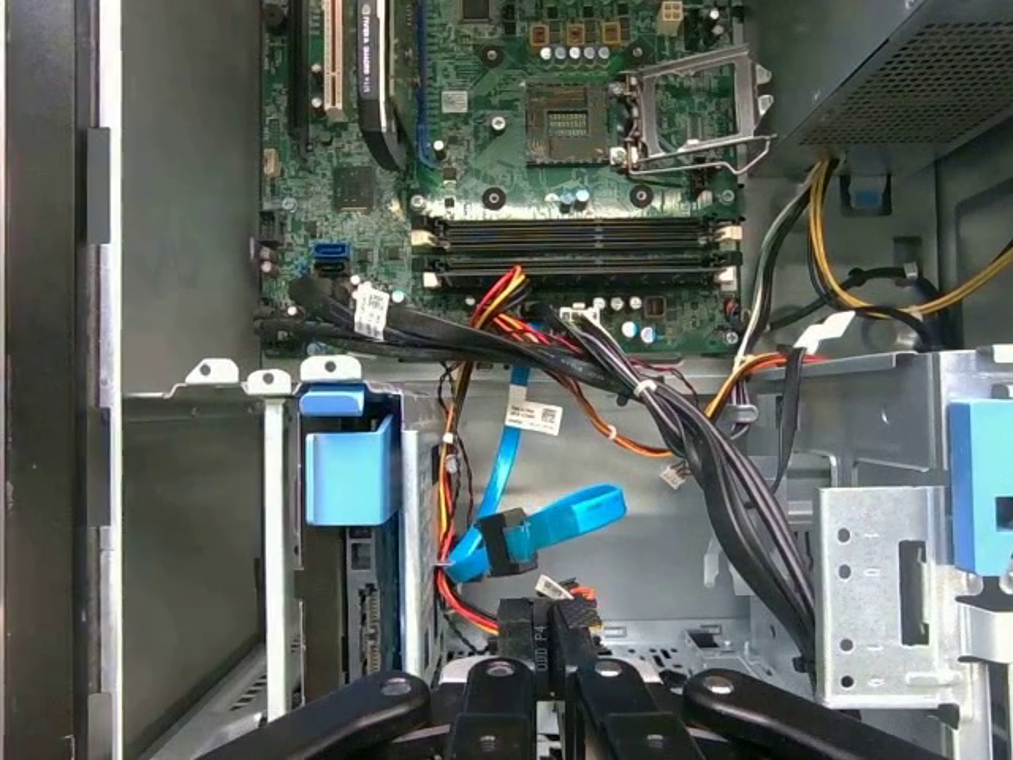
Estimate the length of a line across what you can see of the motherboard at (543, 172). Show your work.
Physical size ≈ 24.1 cm
Edge pixels: (264, 165), (738, 178)
Size in the image = √((738 − 264)² + (178 − 165)²) = 474 px
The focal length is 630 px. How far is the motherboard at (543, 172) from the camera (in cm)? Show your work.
Distance = focal length × physical size / size in the image = 630 × 24.1 / 474 = 32.0 cm
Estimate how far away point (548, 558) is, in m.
0.333
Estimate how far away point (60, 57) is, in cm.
16.4
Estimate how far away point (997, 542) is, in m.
0.161
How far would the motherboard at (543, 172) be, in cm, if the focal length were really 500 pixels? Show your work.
Distance = focal length × physical size / size in the image = 500 × 24.1 / 474 = 25.4 cm
